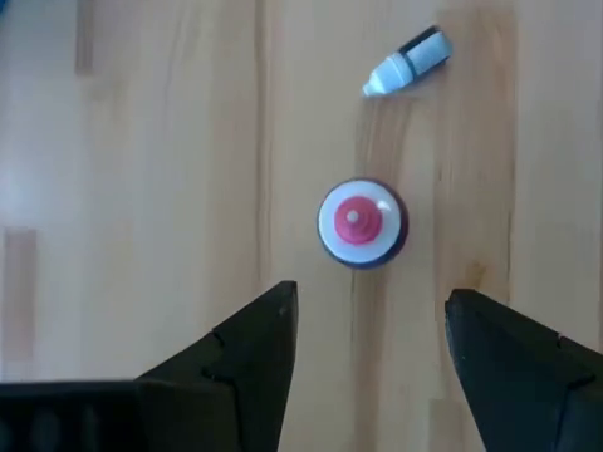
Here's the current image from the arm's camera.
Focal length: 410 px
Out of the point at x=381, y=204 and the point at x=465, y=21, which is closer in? the point at x=381, y=204
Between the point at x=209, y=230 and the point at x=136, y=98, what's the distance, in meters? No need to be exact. 0.09 m
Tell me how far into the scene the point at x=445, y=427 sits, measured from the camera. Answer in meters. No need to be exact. 0.21 m
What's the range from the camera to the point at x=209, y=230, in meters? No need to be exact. 0.24 m
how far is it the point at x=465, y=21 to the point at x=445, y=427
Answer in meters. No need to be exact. 0.22 m
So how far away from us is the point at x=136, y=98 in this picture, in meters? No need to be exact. 0.26 m
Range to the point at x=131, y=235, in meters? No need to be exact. 0.25 m
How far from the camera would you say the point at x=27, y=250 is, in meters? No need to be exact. 0.27 m
